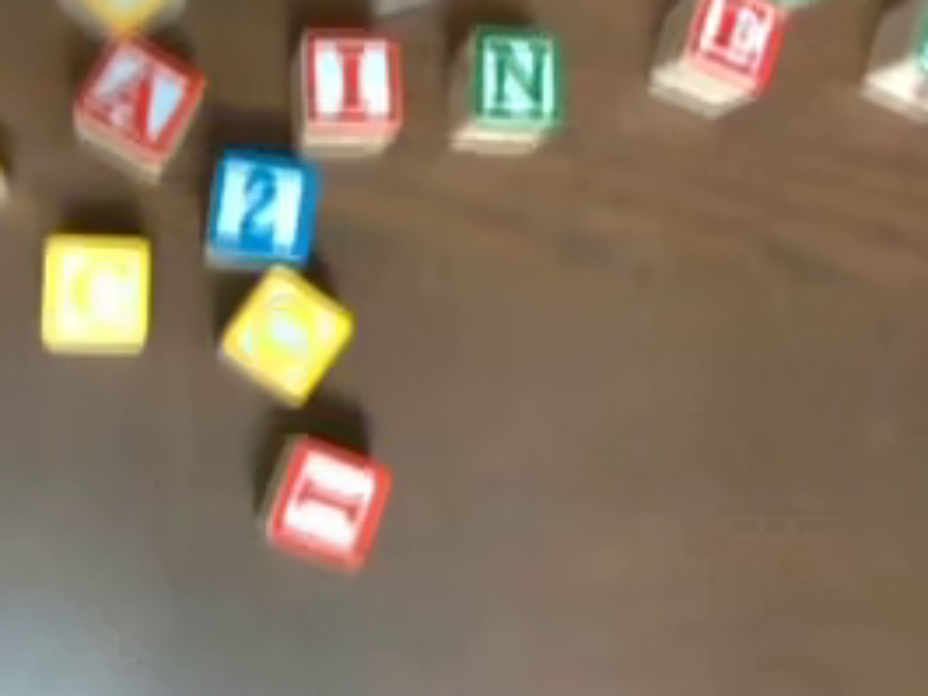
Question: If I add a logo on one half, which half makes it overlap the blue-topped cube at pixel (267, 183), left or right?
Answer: left

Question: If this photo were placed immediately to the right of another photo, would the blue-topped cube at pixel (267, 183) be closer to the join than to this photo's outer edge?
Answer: yes

